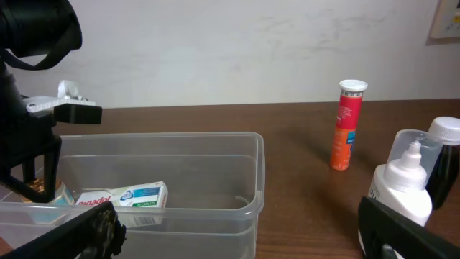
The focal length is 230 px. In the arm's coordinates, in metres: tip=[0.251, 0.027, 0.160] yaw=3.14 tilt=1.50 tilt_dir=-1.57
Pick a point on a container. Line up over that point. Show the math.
Container: pixel (208, 165)
Going straight down, the gripper lands: below the image
Error right in the image ≈ -0.037 m
Error up in the image ≈ 0.190 m
Image right, in the arm's axes = (cos(yaw), sin(yaw)) = (cos(3.14), sin(3.14)) = (-1.000, 0.002)
Image up, in the arm's axes = (-sin(yaw), cos(yaw)) = (-0.002, -1.000)
Move = error right · image right + error up · image up = -0.037 · (-1.000, 0.002) + 0.190 · (-0.002, -1.000) = (0.037, -0.190) m
Target = tip + move = (0.251, 0.027) + (0.037, -0.190) = (0.288, -0.163) m
Distance to move = √(0.037² + (-0.190)²) = 0.194 m
Lined up before moving (within 0.02 m)? 0.194 ≥ 0.02, so no
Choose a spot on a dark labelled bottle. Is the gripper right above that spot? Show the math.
Dark labelled bottle: pixel (444, 129)
Going straight down, the gripper lands: below the image
Error right in the image ≈ 0.224 m
Error up in the image ≈ 0.148 m
Image right, in the arm's axes = (cos(yaw), sin(yaw)) = (cos(3.14), sin(3.14)) = (-1.000, 0.002)
Image up, in the arm's axes = (-sin(yaw), cos(yaw)) = (-0.002, -1.000)
Move = error right · image right + error up · image up = 0.224 · (-1.000, 0.002) + 0.148 · (-0.002, -1.000) = (-0.224, -0.148) m
Target = tip + move = (0.251, 0.027) + (-0.224, -0.148) = (0.027, -0.121) m
Distance to move = √((-0.224)² + (-0.148)²) = 0.268 m
Lined up (within 0.02 m)? 0.268 ≥ 0.02, so no
